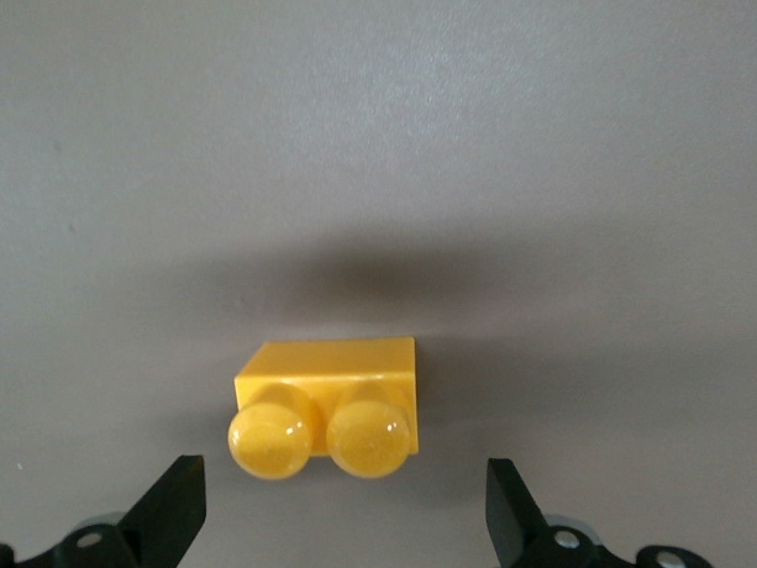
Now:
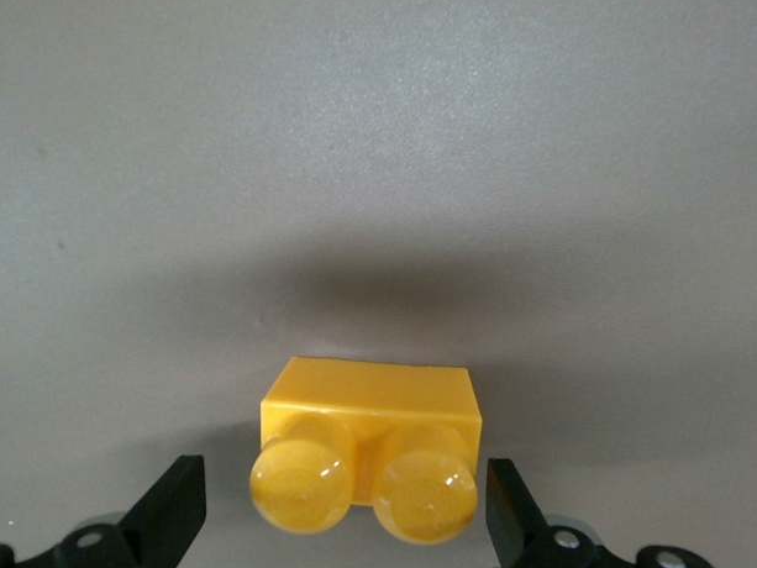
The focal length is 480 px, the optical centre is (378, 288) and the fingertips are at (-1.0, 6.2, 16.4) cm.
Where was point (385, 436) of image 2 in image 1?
[338, 397]
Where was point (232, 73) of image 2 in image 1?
[226, 86]
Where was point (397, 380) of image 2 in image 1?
[352, 354]
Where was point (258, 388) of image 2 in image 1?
[237, 365]
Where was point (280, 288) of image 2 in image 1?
[260, 273]
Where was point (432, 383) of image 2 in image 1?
[383, 353]
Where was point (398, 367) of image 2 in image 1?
[354, 341]
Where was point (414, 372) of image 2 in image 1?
[367, 344]
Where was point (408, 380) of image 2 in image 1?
[362, 353]
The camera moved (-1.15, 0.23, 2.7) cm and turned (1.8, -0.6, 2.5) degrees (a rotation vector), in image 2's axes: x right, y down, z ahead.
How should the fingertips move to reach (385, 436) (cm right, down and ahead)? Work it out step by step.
Match in image 1: (338, 397)
Lens distortion: small
Without the rotation = (338, 397) rotated by (-1.8, 0.6, -2.5) degrees = (348, 414)
Shift in x = 348 − 385 = -37 px
Pixels from centre = 348 − 378 = -30 px
Depth = (focal length × move right − pixels from centre × move ahead) ÷ shift = (480 × (-1.15) − (-30) × 2.7) ÷ (-37) = (-552 − (-81)) ÷ (-37) = -471 ÷ (-37) = 12.7 cm
Right of the camera = (x − centre x) × depth ÷ focal length = (385 − 378) × 12.7 ÷ 480 = 0.2 cm
Down from the camera = (y − centre y) × depth ÷ focal length = (436 − 288) × 12.7 ÷ 480 = 3.9 cm
From the fingertips = (right, down, depth) − fingertips = (0.2, 3.9, 12.7) − (-1.0, 6.2, 16.4) = (1.2, -2.3, -3.7) cm
Would the fingertips close on that exact spot? no
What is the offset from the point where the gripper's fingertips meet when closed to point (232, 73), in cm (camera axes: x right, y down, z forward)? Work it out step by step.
Match in image 1: (226, 86)
Lens distortion: small
Without the rotation = (226, 86) rotated by (-1.8, 0.6, -2.5) degrees = (225, 111)
Shift in y = 111 − 73 = 38 px
Pixels from centre = 111 − 288 = -177 px
Depth = (focal length × move down − pixels from centre × move ahead) ÷ shift = (480 × 0.23 − (-177) × 2.7) ÷ 38 = (110.4 − (-477.9)) ÷ 38 = 588.3 ÷ 38 = 15.5 cm
Right of the camera = (x − centre x) × depth ÷ focal length = (232 − 378) × 15.5 ÷ 480 = -4.7 cm
Down from the camera = (y − centre y) × depth ÷ focal length = (73 − 288) × 15.5 ÷ 480 = -6.9 cm
From the fingertips = (right, down, depth) − fingertips = (-4.7, -6.9, 15.5) − (-1.0, 6.2, 16.4) = (-3.7, -13.1, -0.9) cm
Would the fingertips close on that exact spot? no
